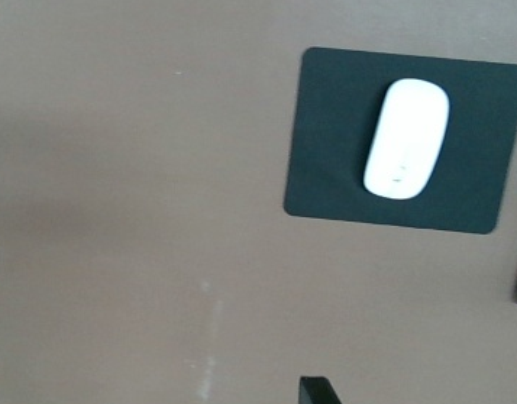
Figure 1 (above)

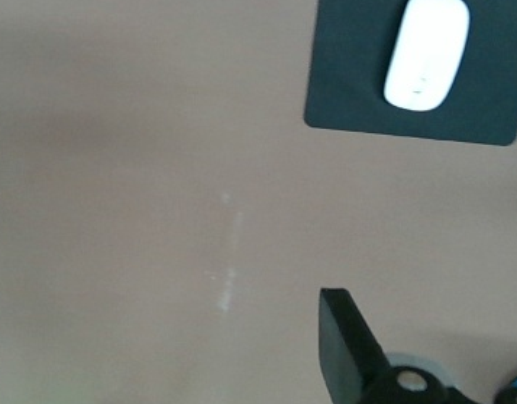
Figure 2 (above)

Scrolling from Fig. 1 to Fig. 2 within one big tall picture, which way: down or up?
Down.
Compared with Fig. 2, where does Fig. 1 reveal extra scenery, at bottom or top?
Top.
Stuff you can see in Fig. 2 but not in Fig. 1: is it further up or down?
Down.
